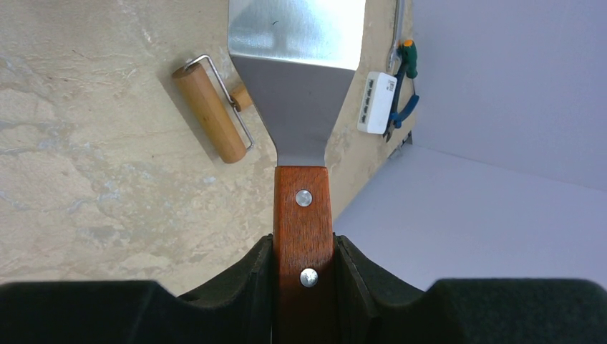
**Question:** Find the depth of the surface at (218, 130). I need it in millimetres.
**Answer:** Roughly 310 millimetres.

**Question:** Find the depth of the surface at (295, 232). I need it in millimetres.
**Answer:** Roughly 117 millimetres.

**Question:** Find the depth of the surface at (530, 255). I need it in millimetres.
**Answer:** Roughly 505 millimetres.

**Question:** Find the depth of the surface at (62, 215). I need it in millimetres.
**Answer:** Roughly 254 millimetres.

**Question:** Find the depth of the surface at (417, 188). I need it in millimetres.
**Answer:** Roughly 673 millimetres.

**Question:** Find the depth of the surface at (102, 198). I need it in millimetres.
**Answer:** Roughly 273 millimetres.

